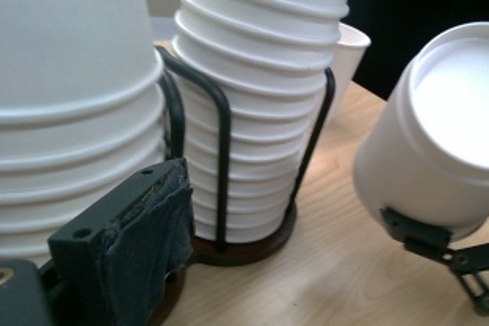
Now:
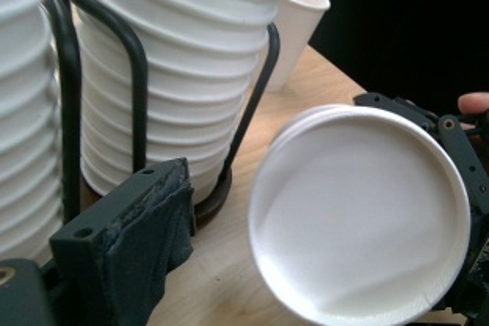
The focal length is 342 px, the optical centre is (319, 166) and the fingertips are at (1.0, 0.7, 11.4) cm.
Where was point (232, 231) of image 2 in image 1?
[303, 258]
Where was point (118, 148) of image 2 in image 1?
[205, 188]
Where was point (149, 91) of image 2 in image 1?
[232, 136]
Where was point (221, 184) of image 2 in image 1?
[288, 215]
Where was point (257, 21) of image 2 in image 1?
[319, 65]
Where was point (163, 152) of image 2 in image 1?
[241, 189]
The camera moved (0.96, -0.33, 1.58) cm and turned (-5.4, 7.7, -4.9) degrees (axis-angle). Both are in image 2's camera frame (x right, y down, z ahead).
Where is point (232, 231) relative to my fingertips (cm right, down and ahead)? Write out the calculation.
In image 1: (303, 258)
Lens distortion: small
With the camera's turn undone = (303, 258) rotated by (5.4, -7.7, 4.9) degrees = (251, 222)
Shift in x = 251 - 232 = 19 px
Pixels from centre = 251 - 319 = -68 px
Depth = (focal length * move right - pixels from centre * move ahead) / shift = (342 * 0.96 - (-68) * 1.58) / 19 = (328.32 - (-107.44)) / 19 = 435.76 / 19 = 22.9 cm
Right of the camera = (x - centre x) * depth / focal length = (232 - 319) * 22.9 / 342 = -5.8 cm
Down from the camera = (y - centre y) * depth / focal length = (231 - 166) * 22.9 / 342 = 4.4 cm
Offset = (right, down, depth) - fingertips = (-5.8, 4.4, 22.9) - (1.0, 0.7, 11.4) = (-6.8, 3.7, 11.5) cm
Between the fingers? no
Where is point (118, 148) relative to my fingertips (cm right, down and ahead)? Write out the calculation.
In image 1: (205, 188)
Lens distortion: small
With the camera's turn undone = (205, 188) rotated by (5.4, -7.7, 4.9) degrees = (151, 144)
Shift in x = 151 - 118 = 33 px
Pixels from centre = 151 - 319 = -168 px
Depth = (focal length * move right - pixels from centre * move ahead) / shift = (342 * 0.96 - (-168) * 1.58) / 33 = (328.32 - (-265.44)) / 33 = 593.76 / 33 = 18.0 cm
Right of the camera = (x - centre x) * depth / focal length = (118 - 319) * 18.0 / 342 = -10.6 cm
Down from the camera = (y - centre y) * depth / focal length = (148 - 166) * 18.0 / 342 = -0.9 cm
Offset = (right, down, depth) - fingertips = (-10.6, -0.9, 18.0) - (1.0, 0.7, 11.4) = (-11.6, -1.6, 6.6) cm
Between the fingers? no
